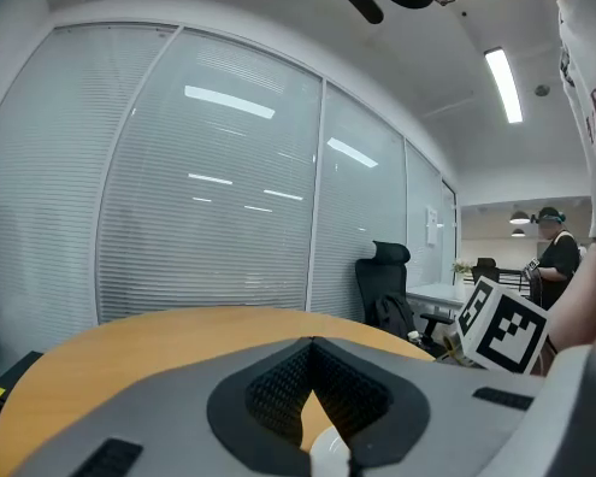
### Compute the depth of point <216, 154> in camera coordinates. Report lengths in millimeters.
~829 millimeters

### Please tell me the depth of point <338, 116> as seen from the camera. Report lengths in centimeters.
~122 centimeters

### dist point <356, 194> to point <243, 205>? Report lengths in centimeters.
~80 centimeters

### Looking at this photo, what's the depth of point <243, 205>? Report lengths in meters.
~0.89 meters

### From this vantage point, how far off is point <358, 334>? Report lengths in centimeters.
~57 centimeters

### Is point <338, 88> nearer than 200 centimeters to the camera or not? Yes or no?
Yes

